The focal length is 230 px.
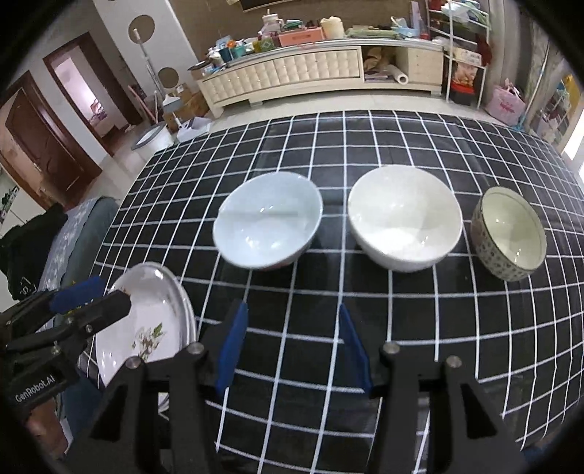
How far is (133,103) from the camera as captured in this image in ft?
6.809

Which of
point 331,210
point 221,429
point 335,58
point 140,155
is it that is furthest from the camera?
point 140,155

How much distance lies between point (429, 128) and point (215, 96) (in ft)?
5.037

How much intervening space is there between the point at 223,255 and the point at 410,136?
0.337m

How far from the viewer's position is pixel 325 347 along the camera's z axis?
190 mm

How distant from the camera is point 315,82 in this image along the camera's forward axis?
45.49 inches

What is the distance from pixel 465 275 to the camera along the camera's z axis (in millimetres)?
183

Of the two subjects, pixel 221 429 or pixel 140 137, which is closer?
pixel 221 429

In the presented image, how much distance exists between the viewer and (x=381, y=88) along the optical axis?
1.122 metres

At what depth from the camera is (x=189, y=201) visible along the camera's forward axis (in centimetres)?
33.6

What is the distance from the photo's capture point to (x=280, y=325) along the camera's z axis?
0.209 metres

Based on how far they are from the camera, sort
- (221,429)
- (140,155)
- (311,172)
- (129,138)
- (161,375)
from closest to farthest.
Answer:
1. (161,375)
2. (221,429)
3. (311,172)
4. (140,155)
5. (129,138)

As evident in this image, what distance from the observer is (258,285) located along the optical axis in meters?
0.236

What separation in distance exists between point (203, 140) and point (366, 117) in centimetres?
34.9

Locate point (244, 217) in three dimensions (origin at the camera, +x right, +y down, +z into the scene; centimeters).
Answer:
(-5.3, -3.3, 24.3)

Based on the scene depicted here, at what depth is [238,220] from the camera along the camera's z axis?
23.9 cm

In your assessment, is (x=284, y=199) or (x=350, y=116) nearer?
(x=284, y=199)

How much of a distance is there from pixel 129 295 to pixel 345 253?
0.277 m

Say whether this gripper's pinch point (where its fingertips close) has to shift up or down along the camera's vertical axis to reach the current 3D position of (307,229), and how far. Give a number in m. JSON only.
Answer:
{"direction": "up", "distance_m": 0.055}

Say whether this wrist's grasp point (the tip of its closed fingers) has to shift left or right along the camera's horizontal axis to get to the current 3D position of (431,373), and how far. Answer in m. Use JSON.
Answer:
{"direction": "right", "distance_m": 0.051}

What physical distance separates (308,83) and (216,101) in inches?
26.68

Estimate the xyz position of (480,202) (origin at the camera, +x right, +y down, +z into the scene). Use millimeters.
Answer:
(188, -45, 160)

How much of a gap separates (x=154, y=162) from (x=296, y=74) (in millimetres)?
1178

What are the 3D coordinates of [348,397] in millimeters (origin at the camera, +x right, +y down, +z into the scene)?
(49, 132, 161)

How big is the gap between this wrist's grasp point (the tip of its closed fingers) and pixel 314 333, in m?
0.084

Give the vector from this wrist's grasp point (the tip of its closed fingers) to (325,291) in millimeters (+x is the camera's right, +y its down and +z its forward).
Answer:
(32, 7, 87)
